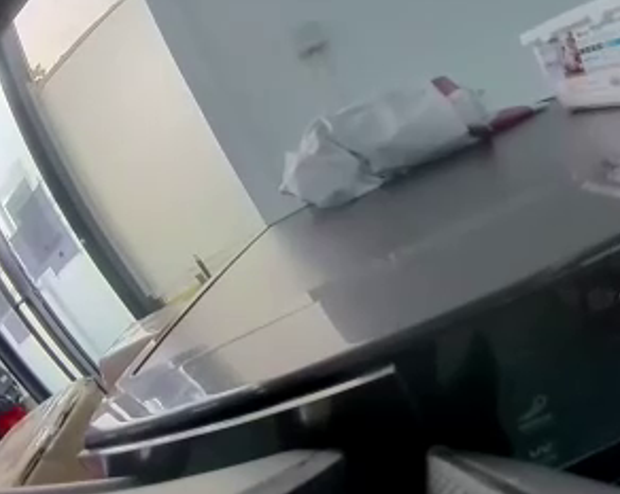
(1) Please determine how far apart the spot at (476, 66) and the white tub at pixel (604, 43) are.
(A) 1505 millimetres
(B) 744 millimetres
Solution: B
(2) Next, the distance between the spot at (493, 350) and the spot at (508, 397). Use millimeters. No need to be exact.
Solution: 21 millimetres.
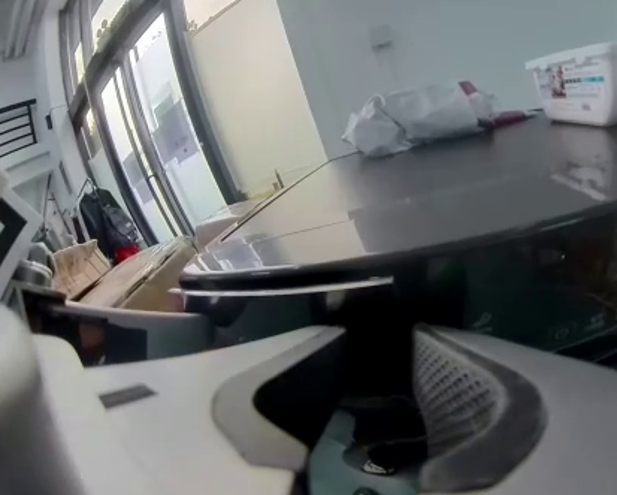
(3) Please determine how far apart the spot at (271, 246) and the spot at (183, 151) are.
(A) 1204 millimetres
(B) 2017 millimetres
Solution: B
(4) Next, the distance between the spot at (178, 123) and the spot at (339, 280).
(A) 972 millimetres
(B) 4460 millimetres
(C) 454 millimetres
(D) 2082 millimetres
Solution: D
